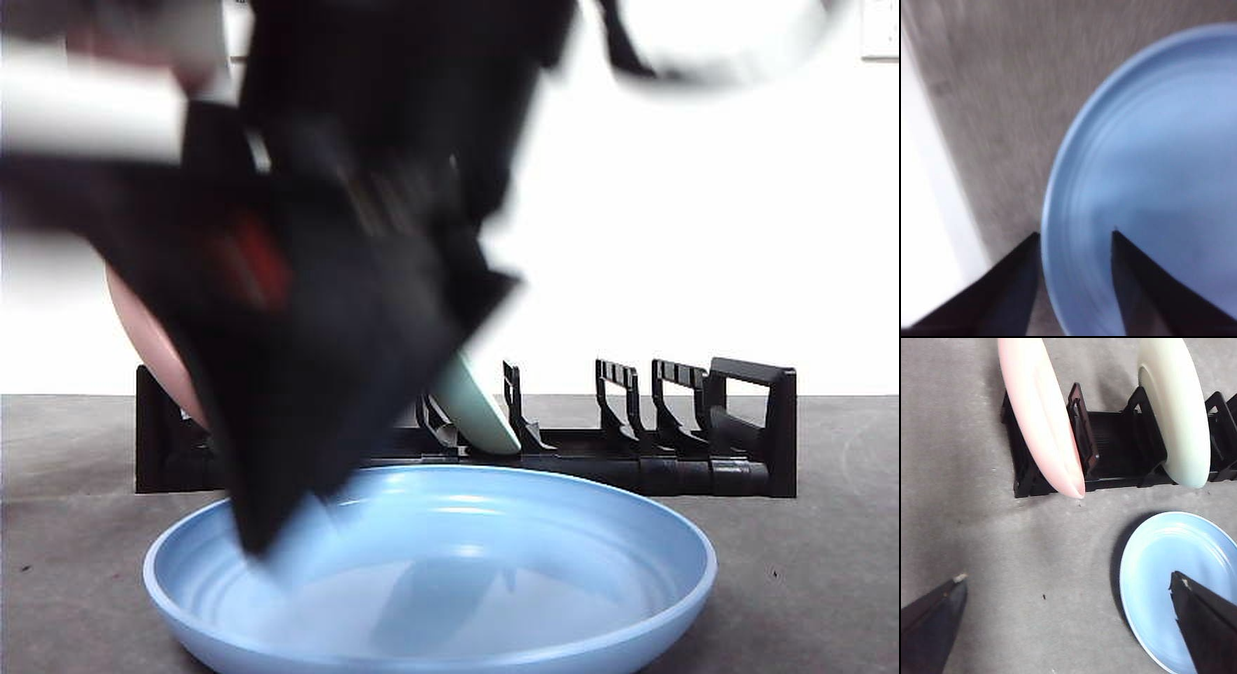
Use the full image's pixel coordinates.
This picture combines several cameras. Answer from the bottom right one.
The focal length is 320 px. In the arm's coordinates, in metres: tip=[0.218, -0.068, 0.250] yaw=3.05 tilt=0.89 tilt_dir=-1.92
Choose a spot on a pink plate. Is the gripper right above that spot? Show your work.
Pink plate: at (1040, 415)
Spot straight below the gripper: (1003, 641)
Error right in the image ≈ -0.004 m
Error up in the image ≈ 0.145 m
Image right, in the arm's axes = (cos(yaw), sin(yaw)) = (cos(3.05), sin(3.05)) = (-0.996, 0.091)
Image up, in the arm's axes = (-sin(yaw), cos(yaw)) = (-0.091, -0.996)
Move = error right * image right + error up * image up = -0.004 * (-0.996, 0.091) + 0.145 * (-0.091, -0.996) = (-0.009, -0.145) m
Target = tip + move = (0.218, -0.068) + (-0.009, -0.145) = (0.209, -0.213) m
Length of the move = sqrt((-0.009)^2 + (-0.145)^2) = 0.145 m
Lined up (within 0.02 m)? 0.145 >= 0.02, so no
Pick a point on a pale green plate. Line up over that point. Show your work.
Pale green plate: at (1176, 408)
Spot straight below the gripper: (1003, 641)
Error right in the image ≈ 0.129 m
Error up in the image ≈ 0.196 m
Image right, in the arm's axes = (cos(yaw), sin(yaw)) = (cos(3.05), sin(3.05)) = (-0.996, 0.091)
Image up, in the arm's axes = (-sin(yaw), cos(yaw)) = (-0.091, -0.996)
Move = error right * image right + error up * image up = 0.129 * (-0.996, 0.091) + 0.196 * (-0.091, -0.996) = (-0.146, -0.183) m
Target = tip + move = (0.218, -0.068) + (-0.146, -0.183) = (0.072, -0.251) m
Length of the move = sqrt((-0.146)^2 + (-0.183)^2) = 0.234 m
Lined up already (within 0.02 m)? 0.234 >= 0.02, so no
